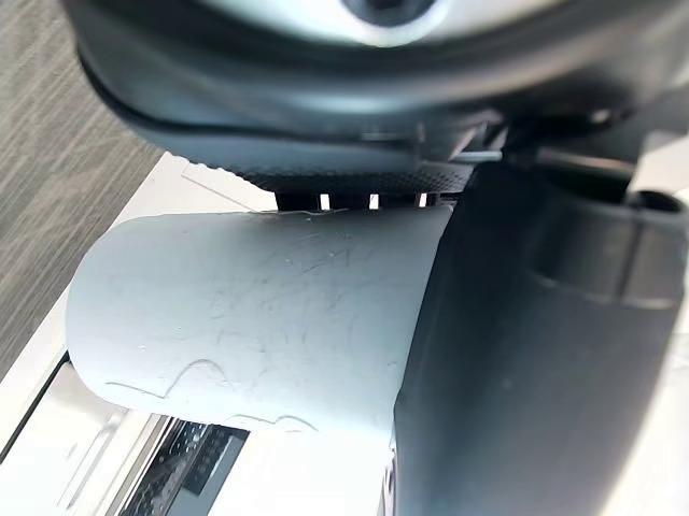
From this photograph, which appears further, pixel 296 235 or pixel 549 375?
pixel 296 235

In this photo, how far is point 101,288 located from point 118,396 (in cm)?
3.3

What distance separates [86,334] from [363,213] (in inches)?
3.48

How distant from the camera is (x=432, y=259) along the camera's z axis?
67 mm

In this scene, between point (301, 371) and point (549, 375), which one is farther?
point (301, 371)

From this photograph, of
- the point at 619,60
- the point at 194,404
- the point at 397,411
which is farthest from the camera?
the point at 194,404

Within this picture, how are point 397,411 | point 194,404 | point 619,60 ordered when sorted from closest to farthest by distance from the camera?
point 619,60 → point 397,411 → point 194,404

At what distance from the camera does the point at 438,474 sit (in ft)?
0.18

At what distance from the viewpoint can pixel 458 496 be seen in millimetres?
55

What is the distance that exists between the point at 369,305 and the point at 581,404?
0.04 meters

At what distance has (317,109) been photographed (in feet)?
0.15

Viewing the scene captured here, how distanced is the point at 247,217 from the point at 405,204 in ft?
0.15

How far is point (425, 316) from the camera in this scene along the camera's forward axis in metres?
0.06

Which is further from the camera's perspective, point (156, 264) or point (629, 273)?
point (156, 264)

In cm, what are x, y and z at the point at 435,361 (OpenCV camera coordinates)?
(1.4, 1.6, 5.8)

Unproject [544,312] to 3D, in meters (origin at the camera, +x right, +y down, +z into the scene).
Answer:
(0.027, 0.005, 0.046)

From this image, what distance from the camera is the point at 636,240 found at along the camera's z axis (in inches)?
1.65

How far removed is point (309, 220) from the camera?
0.270 ft

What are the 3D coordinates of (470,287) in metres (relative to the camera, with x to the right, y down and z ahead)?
(0.019, 0.002, 0.053)

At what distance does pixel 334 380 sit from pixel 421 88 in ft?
0.18

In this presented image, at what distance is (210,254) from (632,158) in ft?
0.29

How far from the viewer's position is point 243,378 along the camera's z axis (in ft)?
0.25

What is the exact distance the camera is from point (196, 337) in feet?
0.26
